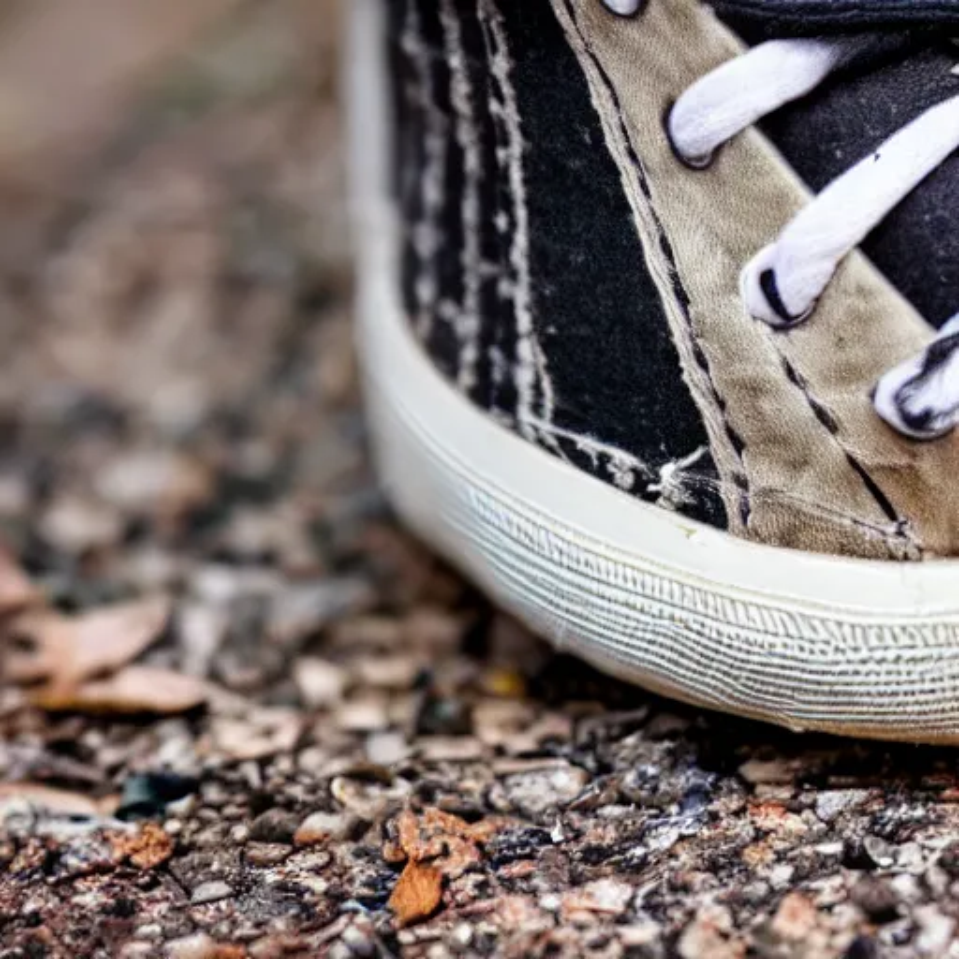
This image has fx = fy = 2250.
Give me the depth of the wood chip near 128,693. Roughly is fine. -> ~33 centimeters
